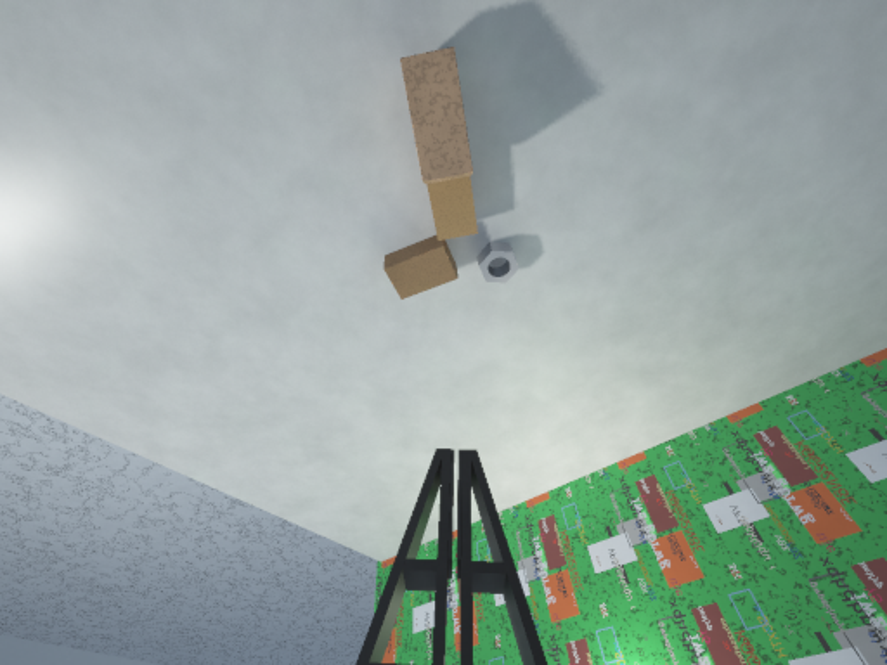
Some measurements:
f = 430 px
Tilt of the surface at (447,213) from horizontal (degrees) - 0°
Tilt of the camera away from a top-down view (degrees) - 40°
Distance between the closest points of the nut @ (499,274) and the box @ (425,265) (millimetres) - 24 mm
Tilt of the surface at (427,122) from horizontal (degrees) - 23°
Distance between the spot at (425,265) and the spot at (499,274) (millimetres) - 86 mm
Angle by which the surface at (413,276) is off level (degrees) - 0°
